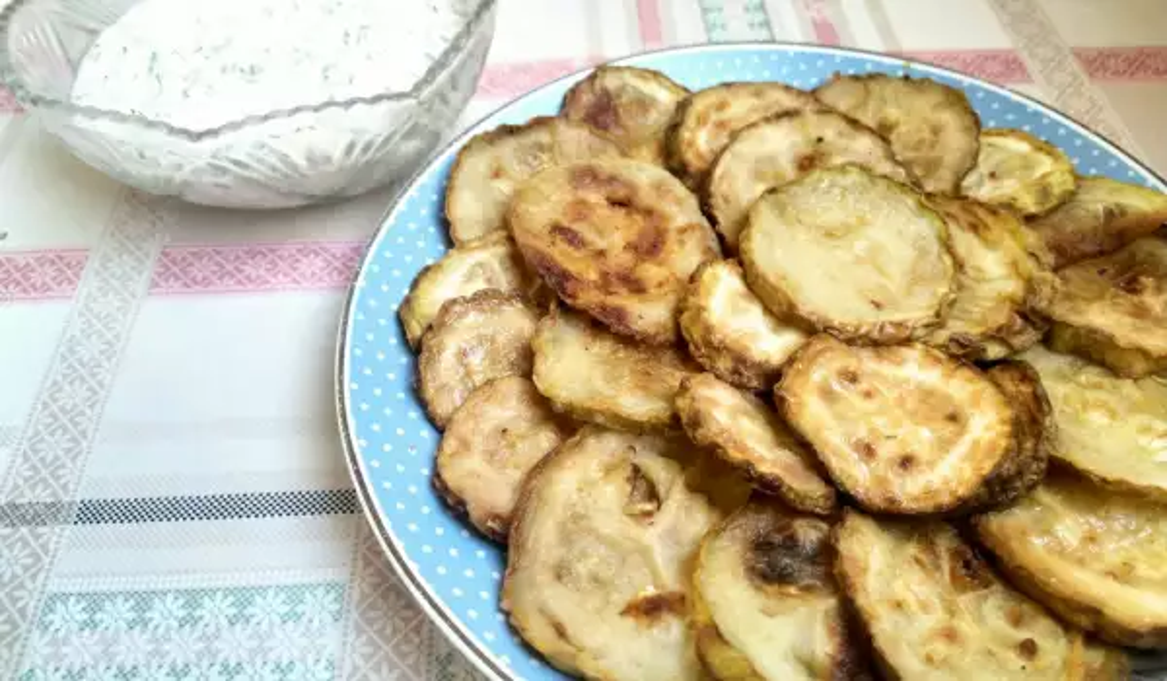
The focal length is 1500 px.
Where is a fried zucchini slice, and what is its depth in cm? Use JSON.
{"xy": [897, 423], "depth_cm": 37.6}
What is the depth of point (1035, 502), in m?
0.373
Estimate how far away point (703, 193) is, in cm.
44.4
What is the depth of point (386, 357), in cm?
42.4
